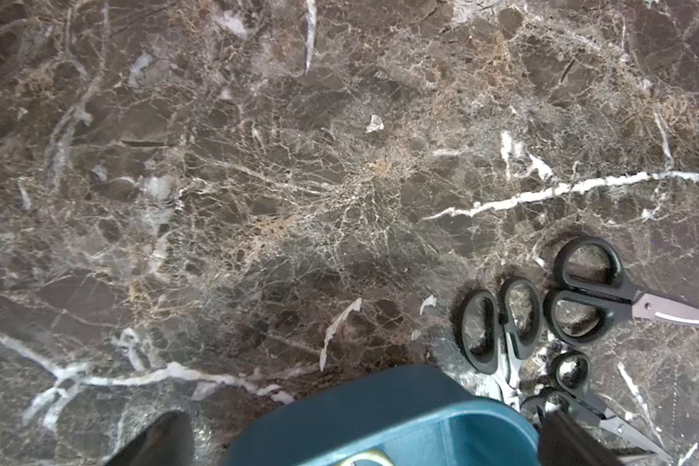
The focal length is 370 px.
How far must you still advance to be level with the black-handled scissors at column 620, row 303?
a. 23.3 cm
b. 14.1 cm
b
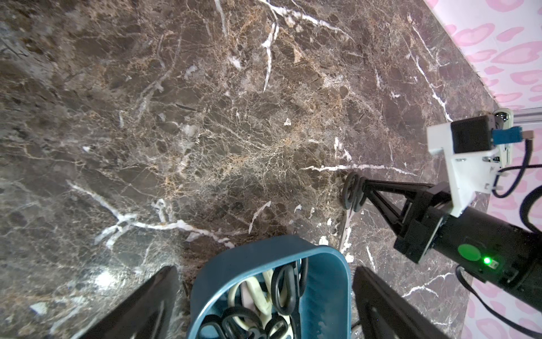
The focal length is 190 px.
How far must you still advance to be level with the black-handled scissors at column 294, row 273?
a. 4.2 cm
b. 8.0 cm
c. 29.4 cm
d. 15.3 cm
b
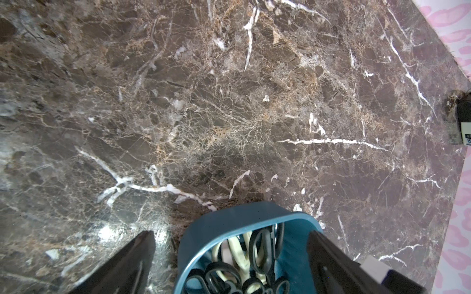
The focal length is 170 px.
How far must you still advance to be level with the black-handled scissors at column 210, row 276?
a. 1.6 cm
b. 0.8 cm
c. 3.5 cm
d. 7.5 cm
c
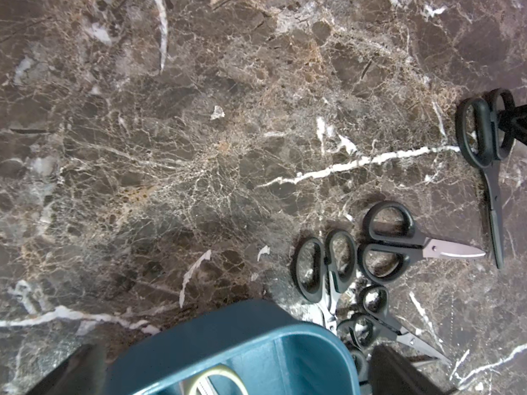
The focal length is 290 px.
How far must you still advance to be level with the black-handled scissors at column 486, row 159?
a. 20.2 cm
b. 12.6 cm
a
